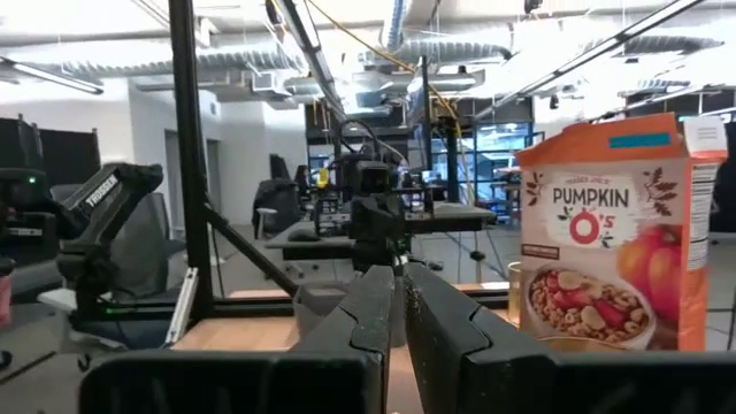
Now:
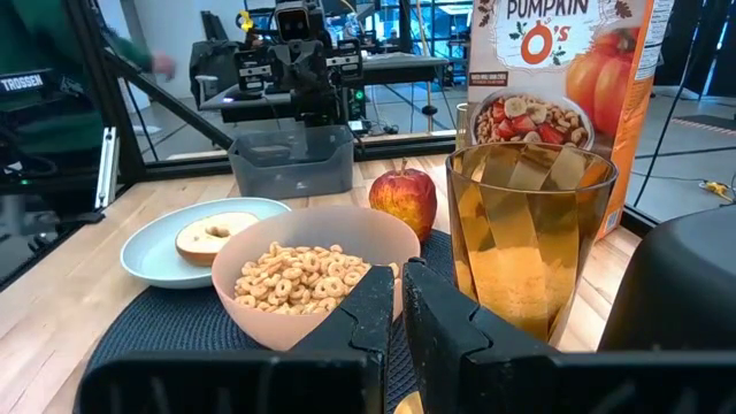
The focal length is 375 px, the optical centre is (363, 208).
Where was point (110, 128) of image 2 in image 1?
[193, 268]
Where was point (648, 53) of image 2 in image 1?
[695, 247]
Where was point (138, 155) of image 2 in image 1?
[210, 292]
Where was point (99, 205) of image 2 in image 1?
[169, 340]
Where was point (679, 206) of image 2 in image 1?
out of view
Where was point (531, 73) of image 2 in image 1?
[582, 251]
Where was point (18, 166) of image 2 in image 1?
[109, 296]
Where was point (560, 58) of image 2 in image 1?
[609, 242]
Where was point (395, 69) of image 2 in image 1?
[445, 220]
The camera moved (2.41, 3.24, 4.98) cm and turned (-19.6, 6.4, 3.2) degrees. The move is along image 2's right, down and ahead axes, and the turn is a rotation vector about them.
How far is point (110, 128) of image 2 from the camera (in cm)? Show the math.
Match in image 1: (193, 268)
Lens distortion: small
With the camera's turn undone = (193, 268) rotated by (19.6, -6.4, -3.2) degrees = (140, 149)
Shift in x = 140 − 110 = 30 px
Pixels from centre = 140 − 363 = -223 px
Depth = (focal length × move right − pixels from centre × move ahead) / shift = (375 × 2.41 − (-223) × 4.98) / 30 = (903.75 − (-1110.54)) / 30 = 2014.29 / 30 = 67.1 cm
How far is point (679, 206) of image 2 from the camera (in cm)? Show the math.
Match in image 1: out of view, so can't triangulate
Depth ≈ 237.4 cm
